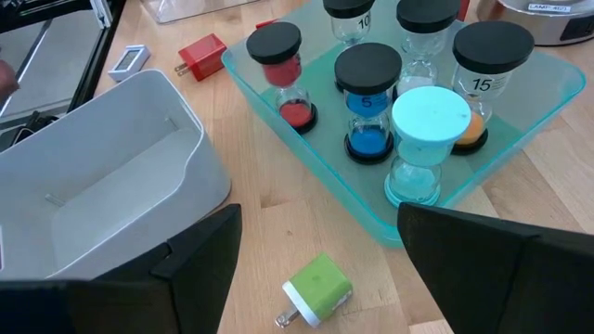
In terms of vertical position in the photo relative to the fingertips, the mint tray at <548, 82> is further up.
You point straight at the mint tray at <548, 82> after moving 182 mm right and 36 mm up.
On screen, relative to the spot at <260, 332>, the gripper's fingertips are higher.
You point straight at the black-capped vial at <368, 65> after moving 39 mm right and 48 mm up.
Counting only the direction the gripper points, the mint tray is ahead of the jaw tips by 142 mm.
